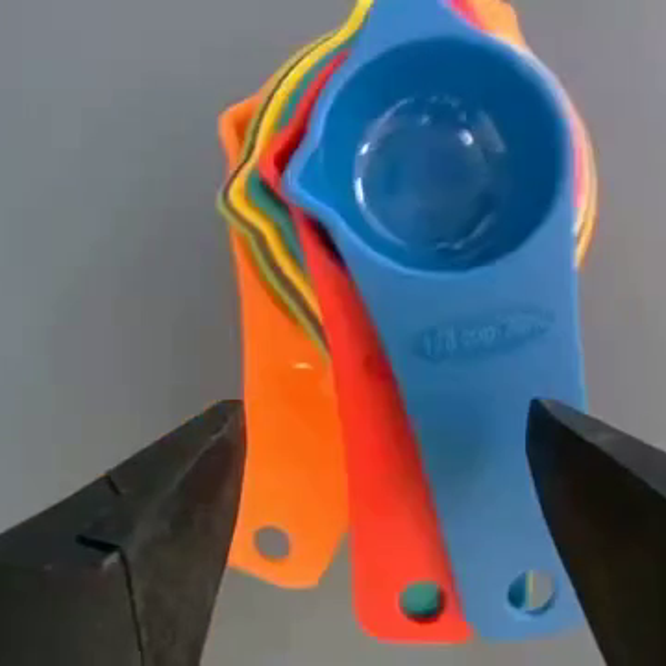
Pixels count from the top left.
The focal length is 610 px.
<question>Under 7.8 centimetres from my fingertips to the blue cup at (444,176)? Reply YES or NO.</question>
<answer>YES</answer>
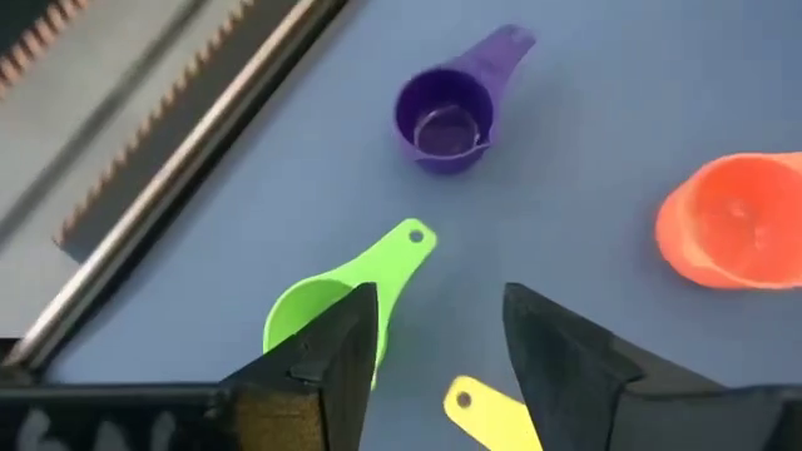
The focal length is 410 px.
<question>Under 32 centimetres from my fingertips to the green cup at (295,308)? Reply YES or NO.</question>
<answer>YES</answer>
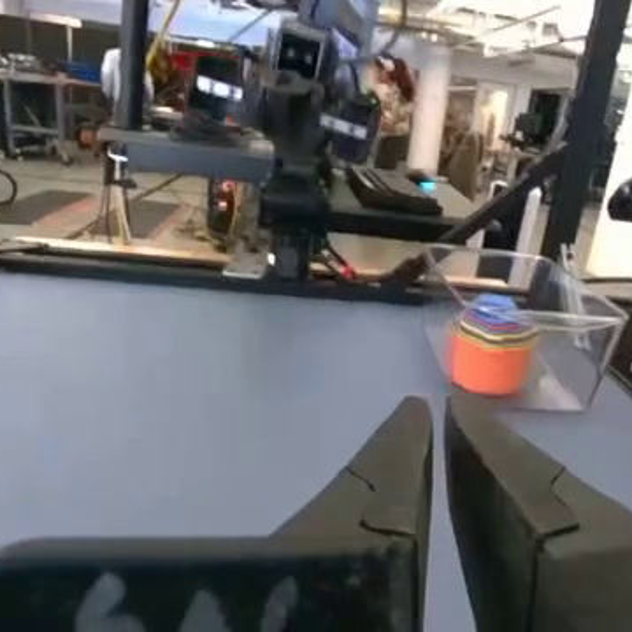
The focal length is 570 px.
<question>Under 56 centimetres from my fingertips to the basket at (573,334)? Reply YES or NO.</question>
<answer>YES</answer>
